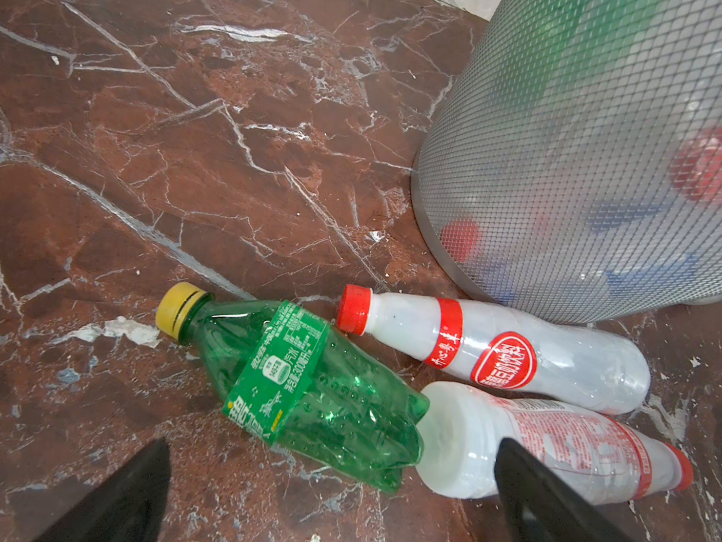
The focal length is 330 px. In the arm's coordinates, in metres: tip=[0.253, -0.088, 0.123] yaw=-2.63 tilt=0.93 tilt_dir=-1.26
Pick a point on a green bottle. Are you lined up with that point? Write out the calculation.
Green bottle: at (300, 387)
Going straight down, the gripper lands at: (283, 451)
Error right in the image: about 0.005 m
Error up in the image: about 0.028 m
Image right, in the arm's axes = (cos(yaw), sin(yaw)) = (cos(-2.63), sin(-2.63)) = (-0.872, -0.490)
Image up, in the arm's axes = (-sin(yaw), cos(yaw)) = (0.490, -0.872)
Move = error right * image right + error up * image up = 0.005 * (-0.872, -0.490) + 0.028 * (0.490, -0.872) = (0.009, -0.027) m
New position = tip + move = (0.253, -0.088) + (0.009, -0.027) = (0.262, -0.115) m
Length of the move = sqrt(0.009^2 + (-0.027)^2) = 0.028 m
Lined up (within 0.02 m)? 0.028 >= 0.02, so no
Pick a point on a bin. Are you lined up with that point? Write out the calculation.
Bin: at (600, 157)
Going straight down, the gripper lands at: (283, 451)
Error right in the image: about 0.127 m
Error up in the image: about 0.117 m
Image right, in the arm's axes = (cos(yaw), sin(yaw)) = (cos(-2.63), sin(-2.63)) = (-0.872, -0.490)
Image up, in the arm's axes = (-sin(yaw), cos(yaw)) = (0.490, -0.872)
Move = error right * image right + error up * image up = 0.127 * (-0.872, -0.490) + 0.117 * (0.490, -0.872) = (-0.053, -0.164) m
New position = tip + move = (0.253, -0.088) + (-0.053, -0.164) = (0.200, -0.252) m
Length of the move = sqrt((-0.053)^2 + (-0.164)^2) = 0.172 m
Lined up (within 0.02 m)? 0.172 >= 0.02, so no
